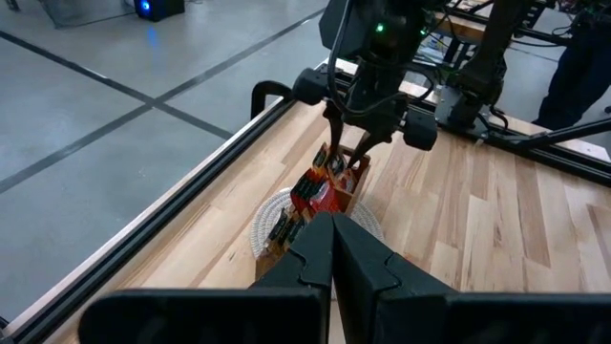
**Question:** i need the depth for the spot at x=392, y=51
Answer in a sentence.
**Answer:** The range from the camera to the spot at x=392, y=51 is 12.8 inches.

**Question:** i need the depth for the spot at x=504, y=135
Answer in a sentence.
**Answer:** The range from the camera to the spot at x=504, y=135 is 27.9 inches.

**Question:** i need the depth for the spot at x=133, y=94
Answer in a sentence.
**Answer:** The range from the camera to the spot at x=133, y=94 is 83.6 inches.

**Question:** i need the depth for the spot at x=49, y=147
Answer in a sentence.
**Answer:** The range from the camera to the spot at x=49, y=147 is 64.6 inches.

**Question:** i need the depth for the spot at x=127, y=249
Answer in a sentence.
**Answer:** The range from the camera to the spot at x=127, y=249 is 15.4 inches.

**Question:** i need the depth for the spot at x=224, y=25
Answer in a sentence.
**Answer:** The range from the camera to the spot at x=224, y=25 is 129.2 inches.

